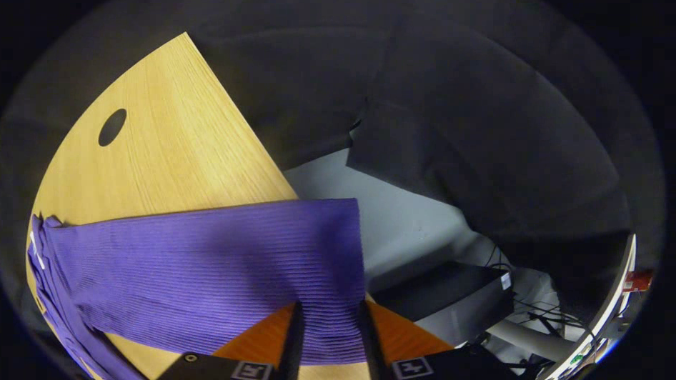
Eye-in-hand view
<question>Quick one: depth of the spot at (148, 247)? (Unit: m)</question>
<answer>0.129 m, roughly.</answer>
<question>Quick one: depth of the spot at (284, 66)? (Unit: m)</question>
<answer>0.409 m, roughly.</answer>
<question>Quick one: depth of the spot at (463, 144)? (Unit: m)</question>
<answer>0.523 m, roughly.</answer>
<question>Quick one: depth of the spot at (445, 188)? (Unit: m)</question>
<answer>0.752 m, roughly.</answer>
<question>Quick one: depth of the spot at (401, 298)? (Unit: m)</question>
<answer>0.609 m, roughly.</answer>
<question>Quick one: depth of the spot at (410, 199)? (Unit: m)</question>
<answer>0.942 m, roughly.</answer>
